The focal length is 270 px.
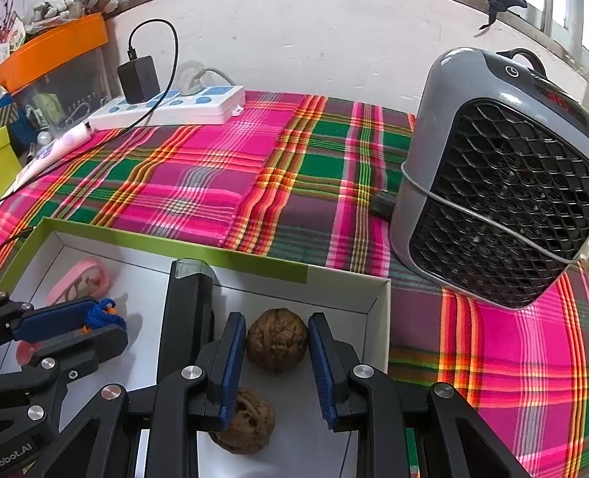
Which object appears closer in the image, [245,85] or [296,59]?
[296,59]

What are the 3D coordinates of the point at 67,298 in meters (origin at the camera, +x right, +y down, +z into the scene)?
(-0.132, 0.034, 0.114)

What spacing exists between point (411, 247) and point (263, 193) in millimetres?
116

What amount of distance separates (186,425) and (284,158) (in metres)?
0.220

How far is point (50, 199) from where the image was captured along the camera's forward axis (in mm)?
211

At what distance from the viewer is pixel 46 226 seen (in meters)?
0.143

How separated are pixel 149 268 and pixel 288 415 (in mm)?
119

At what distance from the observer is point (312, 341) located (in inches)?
3.99

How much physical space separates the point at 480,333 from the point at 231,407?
0.473 ft

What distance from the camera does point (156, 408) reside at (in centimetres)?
5.5

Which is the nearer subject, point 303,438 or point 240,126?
point 303,438

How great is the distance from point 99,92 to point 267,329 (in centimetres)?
58.8

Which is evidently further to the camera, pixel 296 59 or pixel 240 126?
pixel 296 59

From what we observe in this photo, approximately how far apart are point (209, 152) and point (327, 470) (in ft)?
0.865

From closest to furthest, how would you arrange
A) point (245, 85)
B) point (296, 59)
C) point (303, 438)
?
point (303, 438)
point (296, 59)
point (245, 85)

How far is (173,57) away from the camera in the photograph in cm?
38.3

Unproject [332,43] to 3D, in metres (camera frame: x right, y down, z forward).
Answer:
(0.063, -0.296, 0.328)

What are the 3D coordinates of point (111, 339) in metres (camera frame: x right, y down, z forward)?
(-0.090, 0.049, 0.104)

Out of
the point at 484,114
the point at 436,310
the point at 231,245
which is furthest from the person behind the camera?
the point at 231,245

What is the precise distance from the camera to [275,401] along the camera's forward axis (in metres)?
0.109

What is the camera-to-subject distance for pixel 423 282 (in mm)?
151

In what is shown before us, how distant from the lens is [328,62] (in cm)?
35.3

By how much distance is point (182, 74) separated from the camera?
16.23 inches
